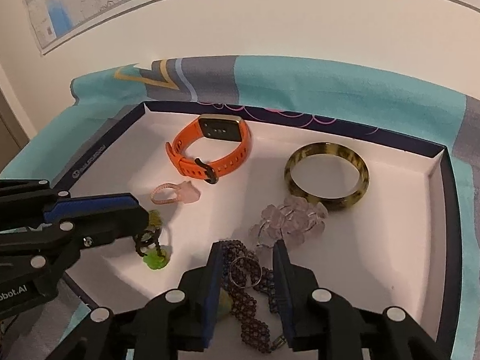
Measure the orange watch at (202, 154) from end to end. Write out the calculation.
Real size ≈ 6.7 cm
Endpoints: (179, 172), (244, 122)
Apparent size = sqrt((244 - 179)^2 + (172 - 122)^2) = 82 px
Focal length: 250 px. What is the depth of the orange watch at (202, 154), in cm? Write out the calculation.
Distance from the camera = focal length * real size / apparent size = 250 * 6.7 / 82 = 20.4 cm
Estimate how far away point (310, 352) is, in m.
0.103
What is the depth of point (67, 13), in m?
0.303
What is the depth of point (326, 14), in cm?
19.0
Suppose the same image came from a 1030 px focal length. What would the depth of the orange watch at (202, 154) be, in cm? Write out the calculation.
Distance from the camera = focal length * real size / apparent size = 1030 * 6.7 / 82 = 84.2 cm
